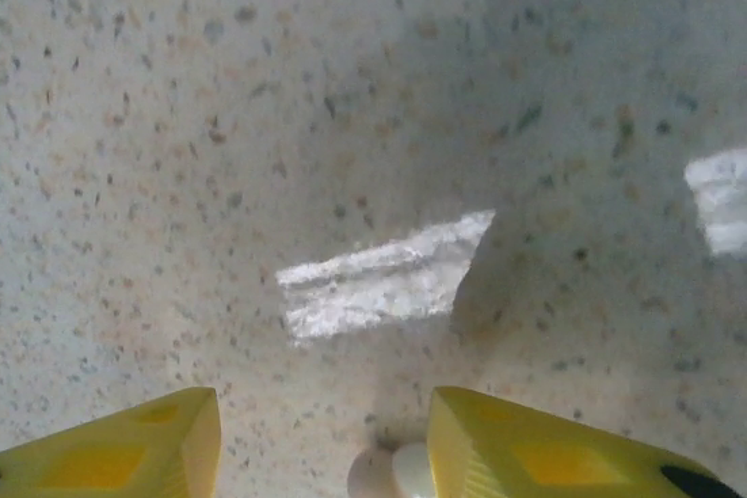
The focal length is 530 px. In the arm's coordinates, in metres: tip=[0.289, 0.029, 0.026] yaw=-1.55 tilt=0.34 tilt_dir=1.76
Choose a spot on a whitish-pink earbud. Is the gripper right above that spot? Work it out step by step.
Whitish-pink earbud: at (389, 486)
Spot straight below the gripper: (353, 342)
Gap right in the image ≈ 0.010 m
Gap up in the image ≈ -0.036 m
Image right, in the arm's axes = (cos(yaw), sin(yaw)) = (cos(-1.55), sin(-1.55)) = (0.021, -1.000)
Image up, in the arm's axes = (-sin(yaw), cos(yaw)) = (1.000, 0.021)
Move = gap right × image right + gap up × image up = 0.010 × (0.021, -1.000) + (-0.036) × (1.000, 0.021) = (-0.036, -0.011) m
Goal = tip + move = (0.289, 0.029) + (-0.036, -0.011) = (0.253, 0.018) m
Length of the move = √((-0.036)² + (-0.011)²) = 0.038 m
Lined up (within 0.02 m)? 0.038 ≥ 0.02, so no
